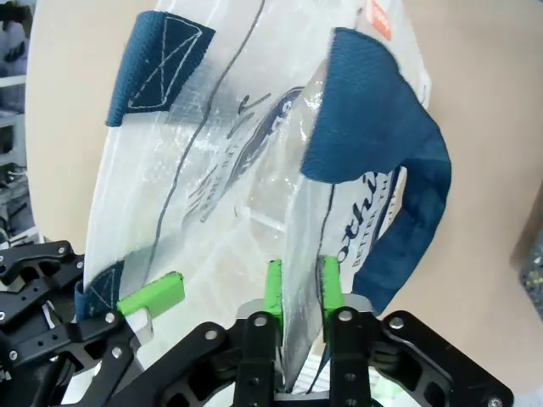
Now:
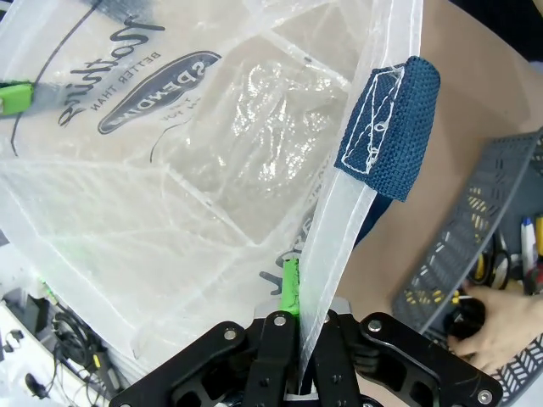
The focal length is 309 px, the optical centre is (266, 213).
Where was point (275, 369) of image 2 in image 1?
on the gripper
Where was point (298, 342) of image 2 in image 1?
on the gripper
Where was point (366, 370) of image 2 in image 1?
on the gripper
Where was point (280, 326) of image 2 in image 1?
on the gripper
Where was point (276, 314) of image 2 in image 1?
on the gripper
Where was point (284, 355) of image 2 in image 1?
on the gripper
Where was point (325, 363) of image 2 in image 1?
on the gripper
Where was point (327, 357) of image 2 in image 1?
on the gripper
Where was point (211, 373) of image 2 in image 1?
on the gripper
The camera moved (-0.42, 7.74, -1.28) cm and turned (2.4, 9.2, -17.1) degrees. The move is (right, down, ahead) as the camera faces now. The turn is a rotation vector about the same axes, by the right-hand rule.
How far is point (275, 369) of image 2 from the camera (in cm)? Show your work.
In image 1: it moves with the camera, so can't triangulate
Depth by eye ≈ 8.1 cm
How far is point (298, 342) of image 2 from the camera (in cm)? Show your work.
In image 1: it moves with the camera, so can't triangulate
Depth by eye ≈ 9.7 cm
